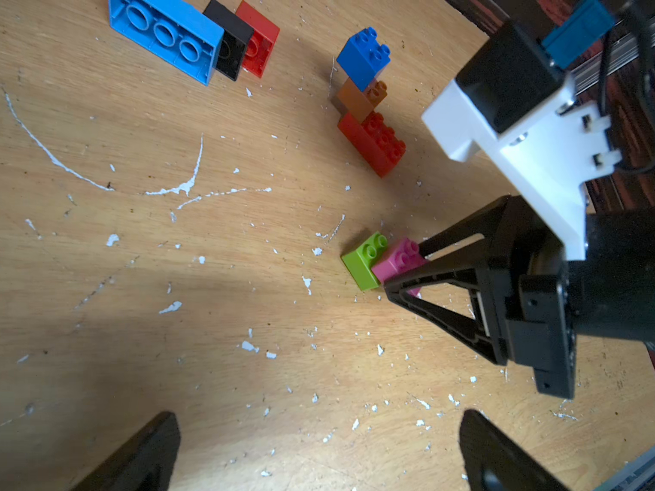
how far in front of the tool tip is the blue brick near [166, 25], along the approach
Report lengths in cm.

16.4cm

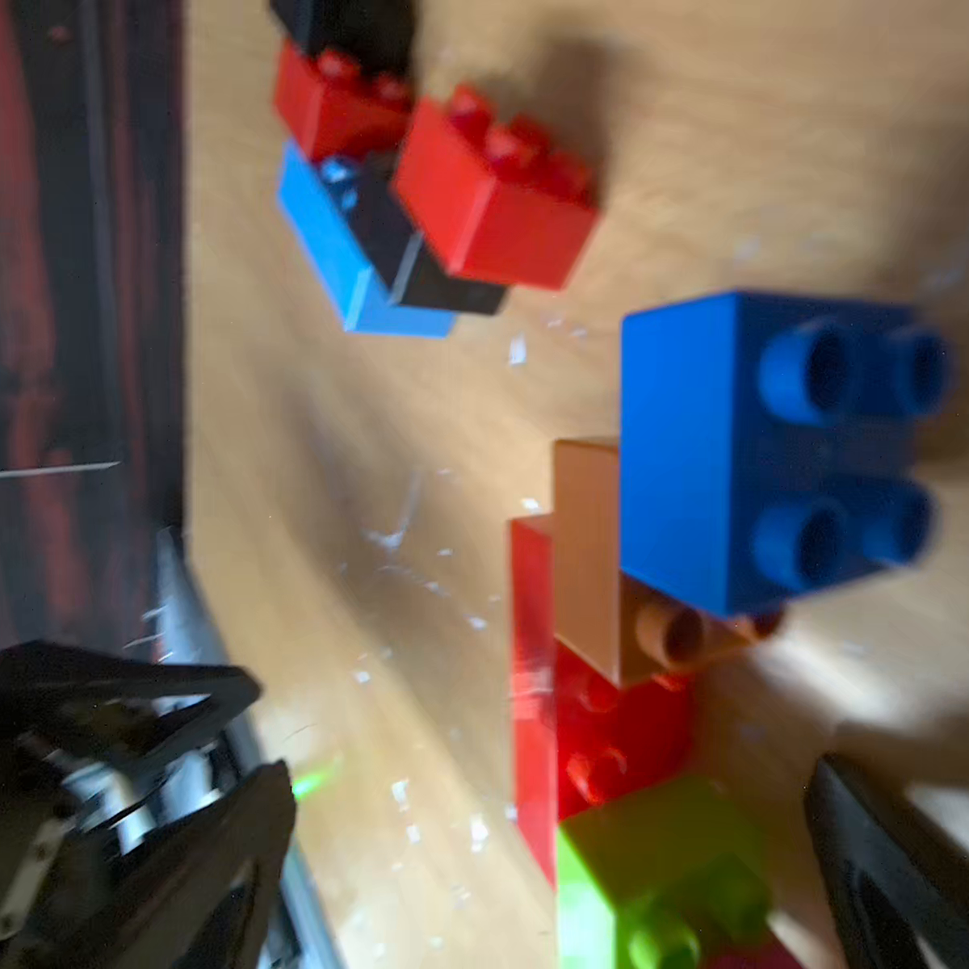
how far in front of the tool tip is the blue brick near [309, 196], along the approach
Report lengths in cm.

10.3cm

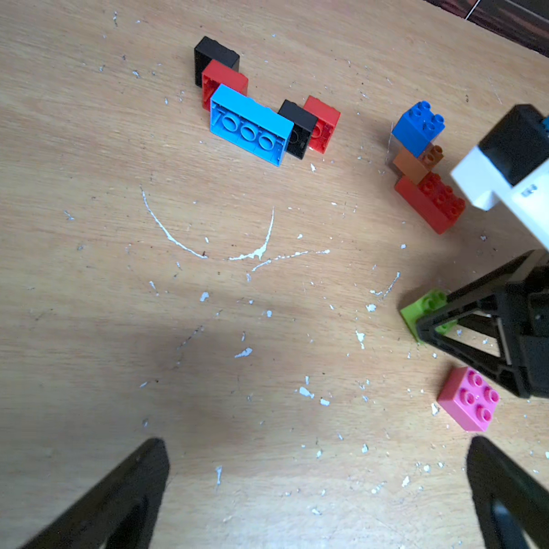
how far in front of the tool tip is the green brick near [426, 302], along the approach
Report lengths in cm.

14.5cm

